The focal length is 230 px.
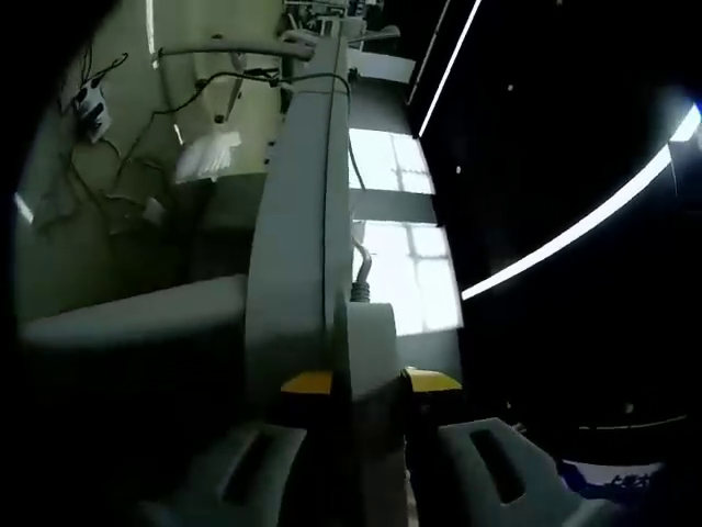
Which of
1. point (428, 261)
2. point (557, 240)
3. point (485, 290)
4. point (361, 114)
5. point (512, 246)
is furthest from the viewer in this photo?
point (361, 114)

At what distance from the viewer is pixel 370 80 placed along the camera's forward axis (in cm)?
498.9

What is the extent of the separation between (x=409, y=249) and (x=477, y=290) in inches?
41.02

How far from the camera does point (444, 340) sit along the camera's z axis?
2.62 meters

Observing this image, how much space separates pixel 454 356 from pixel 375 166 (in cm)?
305.5

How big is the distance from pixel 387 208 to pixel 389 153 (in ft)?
4.33

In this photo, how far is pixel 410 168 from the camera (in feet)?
12.17

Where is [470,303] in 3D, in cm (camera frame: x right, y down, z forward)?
(141.3, 55.6, 290.5)

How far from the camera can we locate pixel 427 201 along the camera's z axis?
3.41 metres

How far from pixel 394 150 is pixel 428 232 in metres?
1.74

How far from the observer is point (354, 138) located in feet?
12.30

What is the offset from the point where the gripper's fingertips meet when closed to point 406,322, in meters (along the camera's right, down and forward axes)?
(0.468, 0.644, 2.496)

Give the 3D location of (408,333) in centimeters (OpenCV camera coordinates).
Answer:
(48.8, 81.8, 257.7)

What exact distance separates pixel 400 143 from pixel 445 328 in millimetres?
3383

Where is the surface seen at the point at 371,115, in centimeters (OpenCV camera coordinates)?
(9.8, -311.2, 418.4)

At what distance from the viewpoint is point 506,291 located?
2272 millimetres

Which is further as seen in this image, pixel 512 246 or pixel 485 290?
pixel 485 290

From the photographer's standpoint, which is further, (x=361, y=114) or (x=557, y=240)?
(x=361, y=114)

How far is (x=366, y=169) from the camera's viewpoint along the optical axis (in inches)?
136.52

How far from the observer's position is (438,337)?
261.9cm

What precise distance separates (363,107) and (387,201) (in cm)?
280.4

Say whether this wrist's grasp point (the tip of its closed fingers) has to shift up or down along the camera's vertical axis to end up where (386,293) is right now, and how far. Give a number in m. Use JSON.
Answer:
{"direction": "down", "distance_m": 0.313}

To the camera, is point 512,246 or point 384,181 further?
point 384,181

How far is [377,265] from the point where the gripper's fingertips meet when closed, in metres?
2.71

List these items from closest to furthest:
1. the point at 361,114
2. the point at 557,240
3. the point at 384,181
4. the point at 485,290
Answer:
the point at 557,240
the point at 485,290
the point at 384,181
the point at 361,114

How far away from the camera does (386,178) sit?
3.48 meters
